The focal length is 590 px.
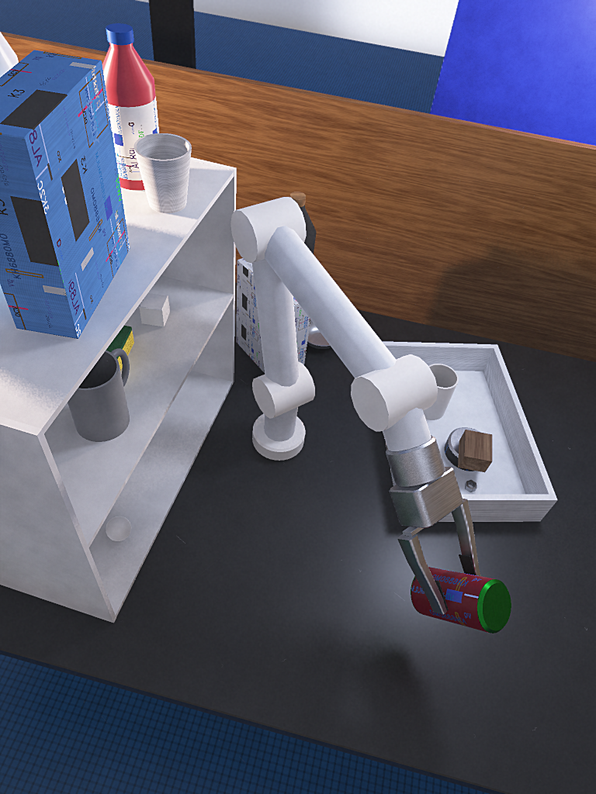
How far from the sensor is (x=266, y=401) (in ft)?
3.28

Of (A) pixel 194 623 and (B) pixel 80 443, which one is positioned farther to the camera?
(A) pixel 194 623

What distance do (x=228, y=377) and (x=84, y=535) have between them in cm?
54.2

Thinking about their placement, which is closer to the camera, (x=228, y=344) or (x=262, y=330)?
(x=262, y=330)

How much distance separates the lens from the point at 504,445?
1174 mm

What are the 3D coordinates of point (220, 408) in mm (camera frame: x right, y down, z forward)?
(-155, 22, 1170)

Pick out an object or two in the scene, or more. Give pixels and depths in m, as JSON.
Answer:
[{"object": "mug", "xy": [103, 402], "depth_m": 0.755}]

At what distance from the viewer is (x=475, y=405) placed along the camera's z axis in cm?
123.7

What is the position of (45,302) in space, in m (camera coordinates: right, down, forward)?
(-0.249, -0.093, 0.581)

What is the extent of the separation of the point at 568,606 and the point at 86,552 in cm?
76.1

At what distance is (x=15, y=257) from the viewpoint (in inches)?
21.41

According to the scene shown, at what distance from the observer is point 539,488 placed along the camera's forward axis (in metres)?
1.05

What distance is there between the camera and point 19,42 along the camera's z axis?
1.34 m

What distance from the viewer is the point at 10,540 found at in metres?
0.75

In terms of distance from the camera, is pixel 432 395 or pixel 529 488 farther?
pixel 529 488

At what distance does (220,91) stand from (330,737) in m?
1.27

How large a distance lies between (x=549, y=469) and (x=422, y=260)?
63.5 cm

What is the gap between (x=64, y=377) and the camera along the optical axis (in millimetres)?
579
